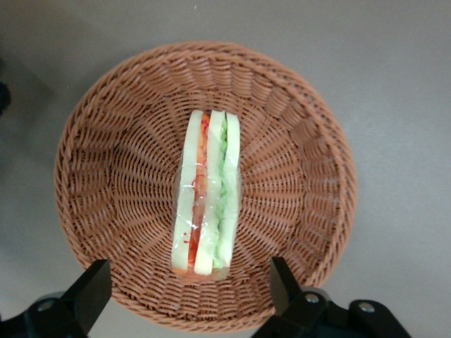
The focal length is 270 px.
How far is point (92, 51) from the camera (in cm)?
29.4
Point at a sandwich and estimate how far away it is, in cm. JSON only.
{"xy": [206, 193], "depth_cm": 21.9}
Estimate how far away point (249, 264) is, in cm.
32.0
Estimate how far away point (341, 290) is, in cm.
33.3
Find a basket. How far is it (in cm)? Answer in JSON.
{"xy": [106, 148], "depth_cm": 29.3}
